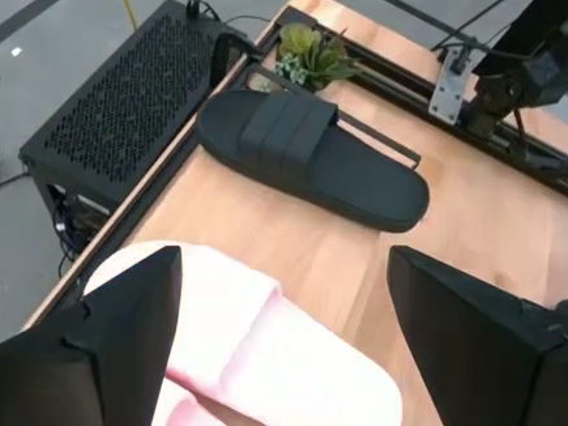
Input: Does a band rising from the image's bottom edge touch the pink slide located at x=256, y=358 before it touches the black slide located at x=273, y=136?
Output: yes
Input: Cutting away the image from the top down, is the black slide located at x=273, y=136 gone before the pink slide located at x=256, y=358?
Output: yes
